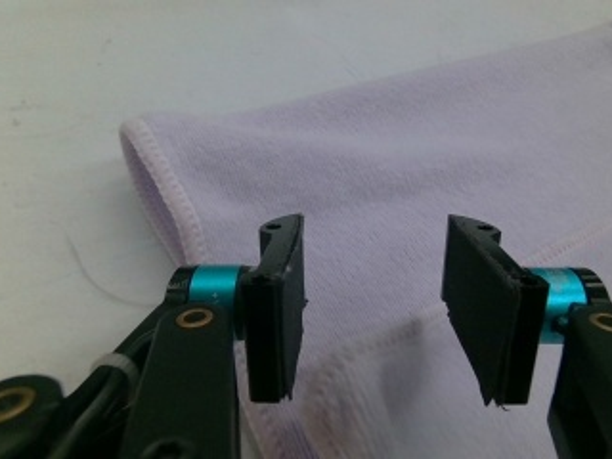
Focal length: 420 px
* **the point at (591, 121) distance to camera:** 9 inches
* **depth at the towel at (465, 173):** 7 inches
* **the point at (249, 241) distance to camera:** 5 inches
